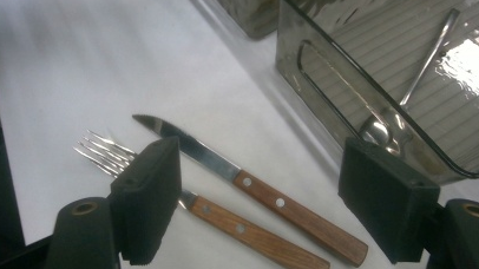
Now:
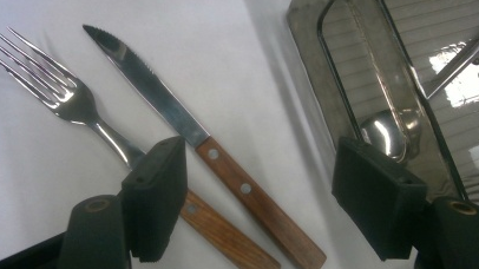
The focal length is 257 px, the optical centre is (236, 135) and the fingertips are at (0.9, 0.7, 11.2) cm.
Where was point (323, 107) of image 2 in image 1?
[326, 124]
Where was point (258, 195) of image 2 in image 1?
[292, 205]
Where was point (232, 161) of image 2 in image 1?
[263, 183]
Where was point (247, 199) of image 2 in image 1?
[283, 211]
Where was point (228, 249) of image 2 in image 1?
[279, 256]
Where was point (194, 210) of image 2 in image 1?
[243, 229]
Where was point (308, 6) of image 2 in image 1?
[288, 55]
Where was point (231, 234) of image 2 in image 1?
[279, 242]
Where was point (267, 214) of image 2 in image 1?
[303, 219]
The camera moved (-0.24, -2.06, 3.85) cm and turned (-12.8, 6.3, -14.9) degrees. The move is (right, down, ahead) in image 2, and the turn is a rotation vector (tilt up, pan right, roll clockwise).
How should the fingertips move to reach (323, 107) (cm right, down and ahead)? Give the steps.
In image 1: (326, 124)
Lens distortion: small
Without the rotation = (326, 124) rotated by (12.8, -6.3, 14.9) degrees = (305, 87)
Disparity in y = 87 - 107 = -20 px
Pixels from centre = 87 - 135 = -48 px
Depth = (focal length * move down - pixels from centre * move ahead) / disparity = (257 * (-2.06) - (-48) * 3.85) / (-20) = (-529.42 - (-184.8)) / (-20) = -344.62 / (-20) = 17.2 cm
Right of the camera = (x - centre x) * depth / focal length = (323 - 236) * 17.2 / 257 = 5.8 cm
Down from the camera = (y - centre y) * depth / focal length = (107 - 135) * 17.2 / 257 = -1.9 cm
From the fingertips = (right, down, depth) - fingertips = (5.8, -1.9, 17.2) - (0.9, 0.7, 11.2) = (4.9, -2.6, 6.0) cm
Is that point where the fingertips would close? no
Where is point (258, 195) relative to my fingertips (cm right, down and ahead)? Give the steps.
In image 1: (292, 205)
Lens distortion: small
Without the rotation = (292, 205) rotated by (12.8, -6.3, 14.9) degrees = (250, 154)
Disparity in y = 154 - 195 = -41 px
Pixels from centre = 154 - 135 = 19 px
Depth = (focal length * move down - pixels from centre * move ahead) / disparity = (257 * (-2.06) - 19 * 3.85) / (-41) = (-529.42 - 73.15) / (-41) = -602.57 / (-41) = 14.7 cm
Right of the camera = (x - centre x) * depth / focal length = (258 - 236) * 14.7 / 257 = 1.3 cm
Down from the camera = (y - centre y) * depth / focal length = (195 - 135) * 14.7 / 257 = 3.4 cm
From the fingertips = (right, down, depth) - fingertips = (1.3, 3.4, 14.7) - (0.9, 0.7, 11.2) = (0.4, 2.7, 3.5) cm
Is that point where the fingertips would close? no
